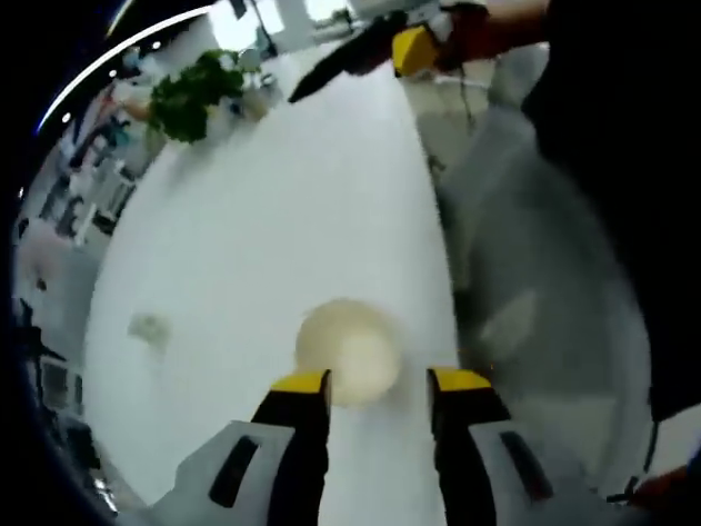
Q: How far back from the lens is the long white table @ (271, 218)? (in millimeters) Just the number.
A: 360
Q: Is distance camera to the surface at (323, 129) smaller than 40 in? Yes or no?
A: Yes.
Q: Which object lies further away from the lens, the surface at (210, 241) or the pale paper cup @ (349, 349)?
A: surface at (210, 241)
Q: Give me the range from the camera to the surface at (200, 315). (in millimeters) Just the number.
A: 311
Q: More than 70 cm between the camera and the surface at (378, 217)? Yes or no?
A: No.
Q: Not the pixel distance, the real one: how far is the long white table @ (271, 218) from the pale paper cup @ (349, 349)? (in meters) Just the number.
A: 0.280
